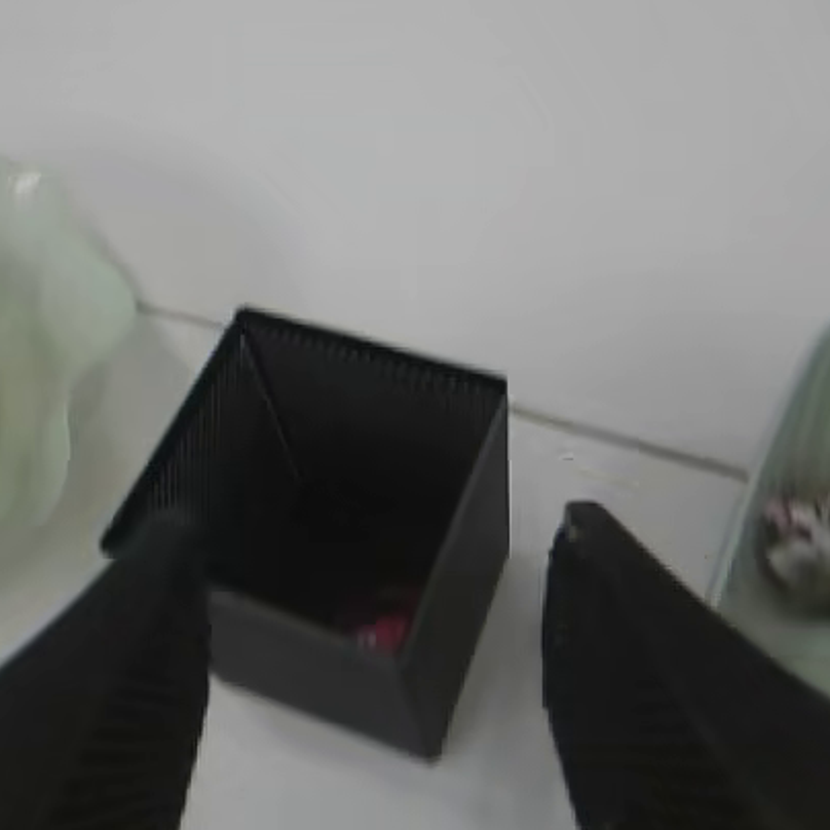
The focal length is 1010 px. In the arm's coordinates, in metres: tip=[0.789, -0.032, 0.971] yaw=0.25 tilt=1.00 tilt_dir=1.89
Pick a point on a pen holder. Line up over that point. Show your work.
Pen holder: at (446, 568)
Going straight down, the gripper lands at: (431, 781)
Error right in the image ≈ 0.008 m
Error up in the image ≈ 0.028 m
Image right, in the arm's axes = (cos(yaw), sin(yaw)) = (cos(0.25), sin(0.25)) = (0.969, 0.247)
Image up, in the arm's axes = (-sin(yaw), cos(yaw)) = (-0.247, 0.969)
Move = error right × image right + error up × image up = 0.008 × (0.969, 0.247) + 0.028 × (-0.247, 0.969) = (0.001, 0.029) m
Target = tip + move = (0.789, -0.032) + (0.001, 0.029) = (0.790, -0.003) m
Distance to move = √(0.001² + 0.029²) = 0.029 m
Lined up to begin with (within 0.02 m)? 0.029 ≥ 0.02, so no
